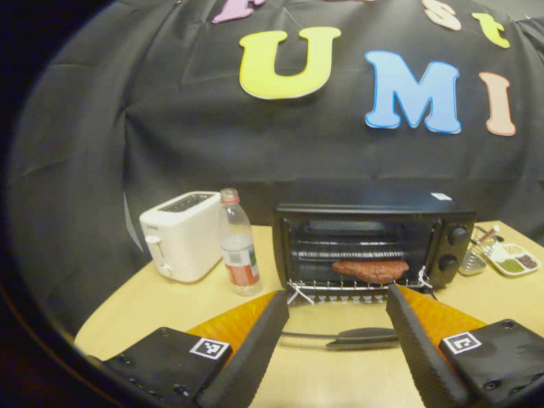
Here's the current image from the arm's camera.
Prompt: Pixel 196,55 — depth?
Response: 61.9 centimetres

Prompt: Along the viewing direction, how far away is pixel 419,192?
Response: 38.1 centimetres

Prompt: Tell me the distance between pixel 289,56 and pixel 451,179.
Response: 73.1 centimetres

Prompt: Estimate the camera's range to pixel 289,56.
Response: 56.1 centimetres

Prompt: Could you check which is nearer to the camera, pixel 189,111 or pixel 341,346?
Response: Pixel 341,346

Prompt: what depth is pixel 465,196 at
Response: 54.8 centimetres

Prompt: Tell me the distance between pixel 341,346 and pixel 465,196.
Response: 71.3 centimetres

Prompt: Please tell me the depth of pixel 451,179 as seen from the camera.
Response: 54.8 centimetres

